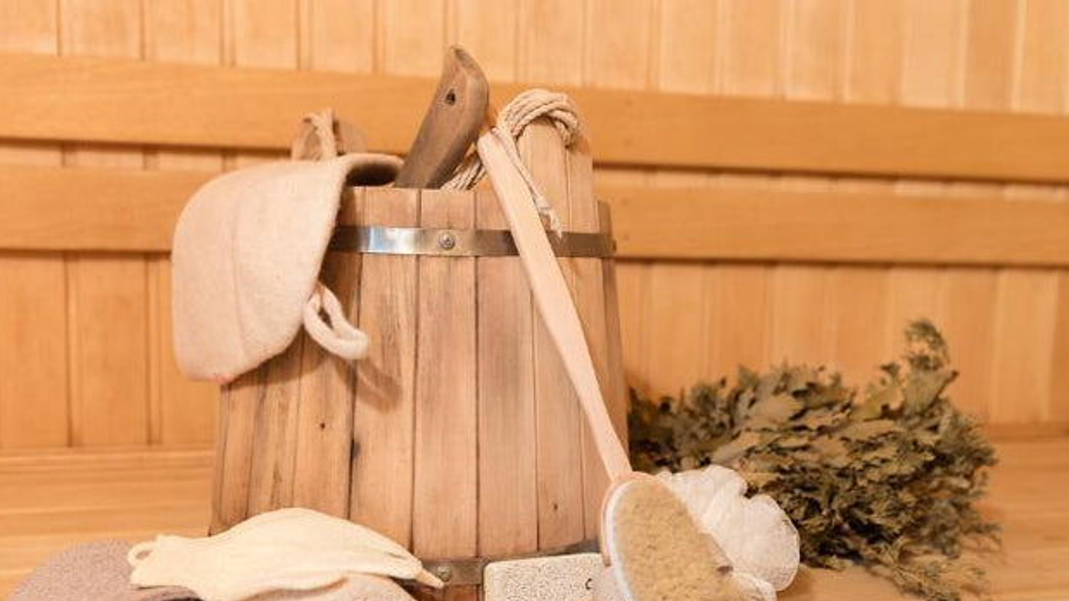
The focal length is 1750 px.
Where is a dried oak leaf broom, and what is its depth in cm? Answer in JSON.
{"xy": [845, 461], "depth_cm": 139.1}
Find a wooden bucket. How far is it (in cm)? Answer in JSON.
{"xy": [436, 385], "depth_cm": 119.2}
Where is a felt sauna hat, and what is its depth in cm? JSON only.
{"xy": [263, 263], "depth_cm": 118.0}
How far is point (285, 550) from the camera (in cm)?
110.8
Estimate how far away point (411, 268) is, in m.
1.19
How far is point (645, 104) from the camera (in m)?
1.86
